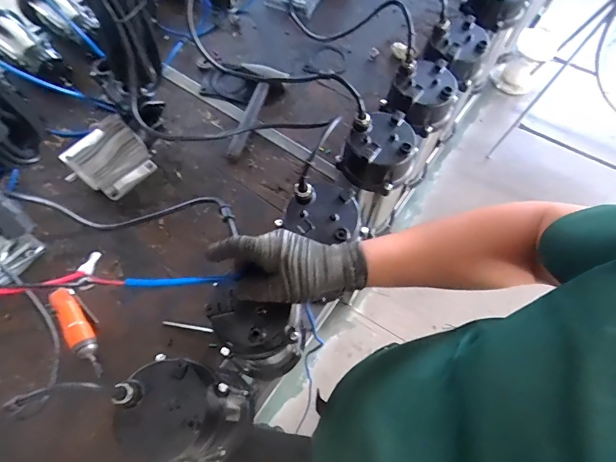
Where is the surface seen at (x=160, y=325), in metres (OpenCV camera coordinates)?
(-0.278, 0.178, 0.740)

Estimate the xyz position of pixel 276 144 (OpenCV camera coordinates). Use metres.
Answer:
(-0.074, -0.204, 0.924)

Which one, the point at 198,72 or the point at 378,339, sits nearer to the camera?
the point at 198,72

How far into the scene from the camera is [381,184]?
64.2 cm

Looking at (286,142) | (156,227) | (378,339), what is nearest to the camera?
(156,227)

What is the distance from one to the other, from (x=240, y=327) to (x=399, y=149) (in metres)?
0.357

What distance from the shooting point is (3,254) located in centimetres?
79.1

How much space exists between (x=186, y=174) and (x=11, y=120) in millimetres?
436

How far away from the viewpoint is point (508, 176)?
5.846 ft

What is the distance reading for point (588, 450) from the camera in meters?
0.200

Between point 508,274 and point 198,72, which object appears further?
point 198,72

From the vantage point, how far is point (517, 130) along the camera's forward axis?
5.458 feet

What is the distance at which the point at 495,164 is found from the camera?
179.5 cm

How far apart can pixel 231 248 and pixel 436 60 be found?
54.4 cm

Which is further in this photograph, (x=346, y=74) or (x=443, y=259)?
(x=346, y=74)

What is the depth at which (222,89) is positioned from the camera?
987 millimetres

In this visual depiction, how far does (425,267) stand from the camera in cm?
45.9

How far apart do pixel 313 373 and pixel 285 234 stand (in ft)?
3.642

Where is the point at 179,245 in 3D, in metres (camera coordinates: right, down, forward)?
(-0.269, 0.030, 0.820)

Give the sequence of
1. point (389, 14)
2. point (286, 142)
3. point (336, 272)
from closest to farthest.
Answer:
1. point (336, 272)
2. point (286, 142)
3. point (389, 14)

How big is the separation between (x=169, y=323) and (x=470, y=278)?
1.801 ft

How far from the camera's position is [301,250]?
44.1 cm

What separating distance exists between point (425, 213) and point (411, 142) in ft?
4.049
